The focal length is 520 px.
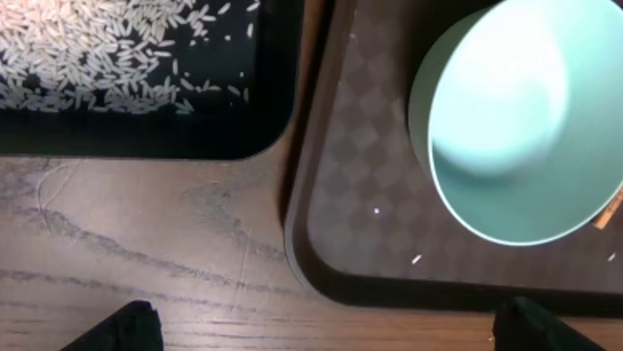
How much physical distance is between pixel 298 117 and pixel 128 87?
0.08m

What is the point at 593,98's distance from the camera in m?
0.26

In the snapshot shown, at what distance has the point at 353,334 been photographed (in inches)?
11.57

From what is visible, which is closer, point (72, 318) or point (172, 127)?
point (172, 127)

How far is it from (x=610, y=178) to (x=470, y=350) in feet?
0.44

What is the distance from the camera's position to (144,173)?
236mm

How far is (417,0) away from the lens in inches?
9.45

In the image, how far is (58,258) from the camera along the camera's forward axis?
0.24 meters

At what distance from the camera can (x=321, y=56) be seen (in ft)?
0.78

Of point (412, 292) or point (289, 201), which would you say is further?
point (412, 292)

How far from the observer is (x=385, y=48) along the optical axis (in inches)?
9.58

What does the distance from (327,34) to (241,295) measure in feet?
0.45

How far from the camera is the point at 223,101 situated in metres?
0.23

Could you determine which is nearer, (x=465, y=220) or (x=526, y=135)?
(x=465, y=220)

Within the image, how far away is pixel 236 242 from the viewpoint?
258 mm

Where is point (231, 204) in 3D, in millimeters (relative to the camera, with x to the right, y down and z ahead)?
(-38, 13, 251)

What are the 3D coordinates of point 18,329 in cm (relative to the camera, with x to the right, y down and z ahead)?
(-13.3, 6.9, 24.2)

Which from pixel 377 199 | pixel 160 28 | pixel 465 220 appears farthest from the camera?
pixel 377 199

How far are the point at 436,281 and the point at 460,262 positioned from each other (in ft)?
0.06

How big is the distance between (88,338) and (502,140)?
0.24m

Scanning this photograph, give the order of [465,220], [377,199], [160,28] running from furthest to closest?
[377,199] → [465,220] → [160,28]

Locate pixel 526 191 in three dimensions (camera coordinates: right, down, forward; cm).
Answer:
(11.3, 0.8, 27.1)

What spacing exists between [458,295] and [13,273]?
0.22m
